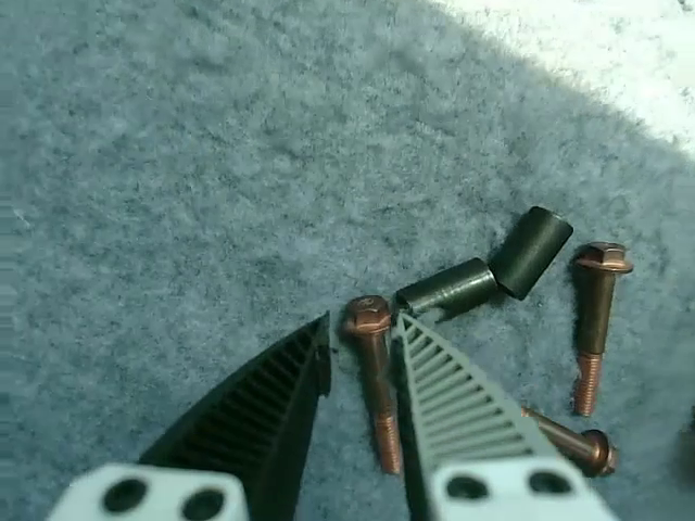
Prompt: Depth estimate for the bolt at <379, 384>, please. In inches, please. A rough figure will do. Just the number.
Response: 7

Prompt: I need to know if point <317, 152> is closer than 3 inches to the camera. True or false?
Response: false

Prompt: Give the depth of point <13, 162> relative to the camera. In inches, please. A rough figure will do. Just the number.
Response: 6

Prompt: How far away does point <333, 207> sit from the point where this was shot in inches? A rough figure will do. Just the number.
Response: 7

Prompt: Is point <136, 217> nearer the camera than point <654, 90>, or is it the reverse?
Response: point <136, 217>

Prompt: How far off is point <136, 217> from the bolt at <379, 384> in inches? A rough figure will do. Just the number.
Response: 4

Prompt: Say how far point <281, 294> is from point <13, 162>. In inches, please. A rough figure will do. Just the number.
Response: 4

